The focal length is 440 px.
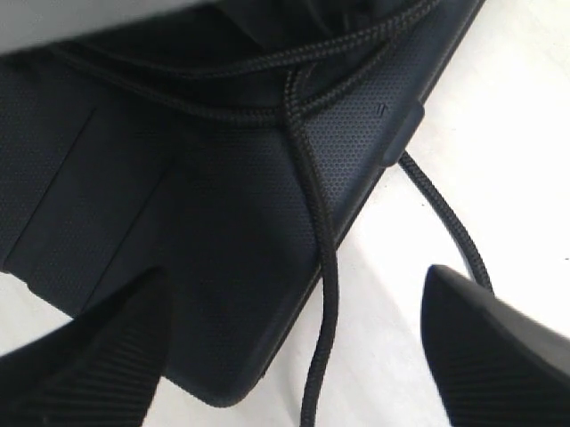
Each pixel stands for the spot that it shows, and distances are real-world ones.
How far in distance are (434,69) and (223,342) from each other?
0.14 meters

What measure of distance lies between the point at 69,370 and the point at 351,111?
0.14 meters

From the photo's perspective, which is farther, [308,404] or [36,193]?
[308,404]

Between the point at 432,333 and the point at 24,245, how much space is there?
159 mm

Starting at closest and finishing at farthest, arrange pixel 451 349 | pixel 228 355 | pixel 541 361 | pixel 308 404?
pixel 541 361 < pixel 451 349 < pixel 228 355 < pixel 308 404

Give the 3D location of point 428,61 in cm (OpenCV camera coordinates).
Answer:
(5.7, -5.4, 17.6)

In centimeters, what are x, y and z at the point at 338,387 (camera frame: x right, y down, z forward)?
(2.8, 9.7, 22.4)

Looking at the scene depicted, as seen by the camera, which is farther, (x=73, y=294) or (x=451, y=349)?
(x=73, y=294)

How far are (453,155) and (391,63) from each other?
0.08 m

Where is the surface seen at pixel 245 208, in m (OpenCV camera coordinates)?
(-0.015, 0.005, 0.174)

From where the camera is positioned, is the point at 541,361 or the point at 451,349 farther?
the point at 451,349

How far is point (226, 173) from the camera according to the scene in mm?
175

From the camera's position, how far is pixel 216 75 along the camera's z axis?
0.566ft

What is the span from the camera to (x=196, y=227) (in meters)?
0.17

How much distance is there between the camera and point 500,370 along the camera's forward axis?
80 millimetres

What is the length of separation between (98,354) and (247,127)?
4.51 inches

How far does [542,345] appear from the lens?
77 millimetres

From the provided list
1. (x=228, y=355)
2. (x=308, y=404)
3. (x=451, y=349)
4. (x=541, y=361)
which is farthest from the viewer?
(x=308, y=404)

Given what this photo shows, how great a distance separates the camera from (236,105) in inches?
6.95

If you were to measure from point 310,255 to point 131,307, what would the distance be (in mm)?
91

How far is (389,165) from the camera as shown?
0.586 ft

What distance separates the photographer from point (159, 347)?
0.357ft

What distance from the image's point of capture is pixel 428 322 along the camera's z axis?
113mm
